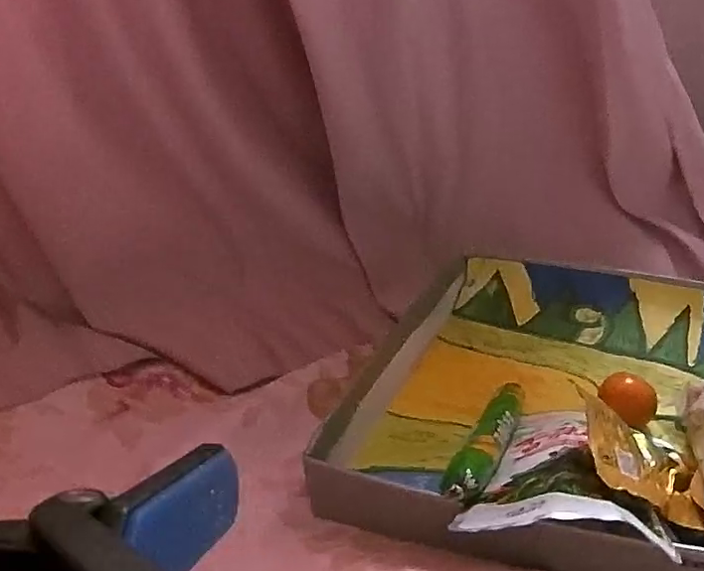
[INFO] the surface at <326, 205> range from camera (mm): 568
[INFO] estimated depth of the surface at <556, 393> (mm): 433
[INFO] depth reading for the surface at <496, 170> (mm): 581
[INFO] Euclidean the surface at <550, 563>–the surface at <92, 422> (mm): 256
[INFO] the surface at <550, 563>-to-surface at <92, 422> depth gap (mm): 97
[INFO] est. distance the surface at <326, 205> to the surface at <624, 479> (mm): 351
